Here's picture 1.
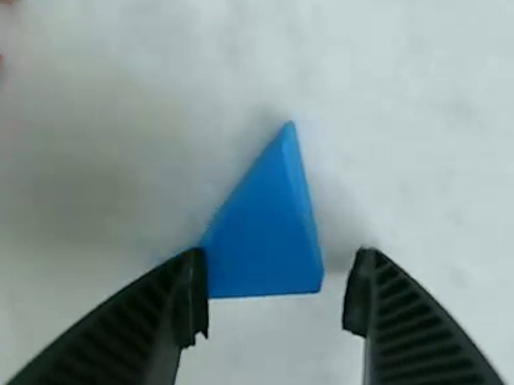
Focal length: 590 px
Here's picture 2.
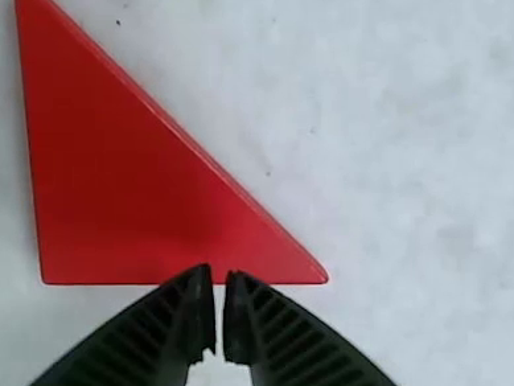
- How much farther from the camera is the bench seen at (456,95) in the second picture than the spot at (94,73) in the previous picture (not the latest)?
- 3.4 cm
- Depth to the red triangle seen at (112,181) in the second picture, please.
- roughly 13.7 cm
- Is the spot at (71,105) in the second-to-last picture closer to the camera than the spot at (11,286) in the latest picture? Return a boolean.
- true
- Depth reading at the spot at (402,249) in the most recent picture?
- roughly 14.5 cm
